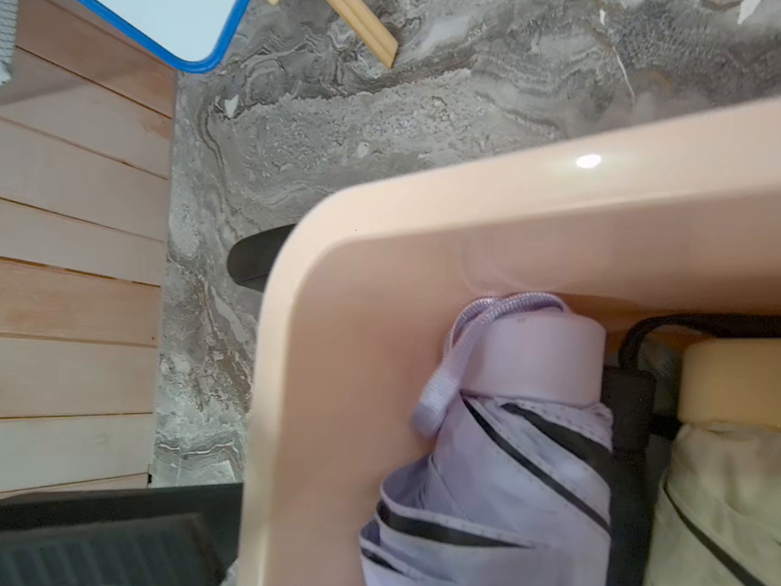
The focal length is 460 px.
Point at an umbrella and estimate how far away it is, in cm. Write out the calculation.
Location: (487, 530)
Edge pixels: (361, 533), (608, 536)
Apparent size = √((608 - 361)² + (536 - 533)²) = 247 px
Actual size ≈ 7.0 cm
Distance from the camera = focal length · actual size / apparent size = 460 · 7.0 / 247 = 13.0 cm
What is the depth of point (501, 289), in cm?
12.9
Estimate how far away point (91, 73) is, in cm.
48.5
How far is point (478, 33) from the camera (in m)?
0.263
